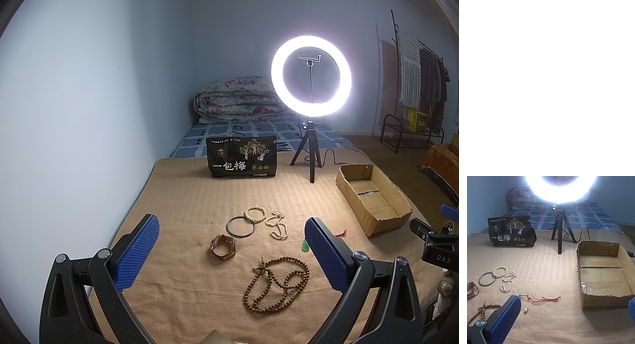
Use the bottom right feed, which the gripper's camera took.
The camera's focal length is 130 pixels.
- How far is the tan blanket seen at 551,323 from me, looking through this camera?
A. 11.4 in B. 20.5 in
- A. 11.4 in
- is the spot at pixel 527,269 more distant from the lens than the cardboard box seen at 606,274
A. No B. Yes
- B. Yes
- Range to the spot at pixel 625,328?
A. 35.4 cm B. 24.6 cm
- B. 24.6 cm
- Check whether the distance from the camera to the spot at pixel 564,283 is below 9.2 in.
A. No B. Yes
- A. No
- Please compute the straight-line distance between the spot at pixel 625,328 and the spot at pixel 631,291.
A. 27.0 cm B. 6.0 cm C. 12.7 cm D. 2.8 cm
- C. 12.7 cm
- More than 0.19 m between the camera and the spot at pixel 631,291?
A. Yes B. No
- A. Yes
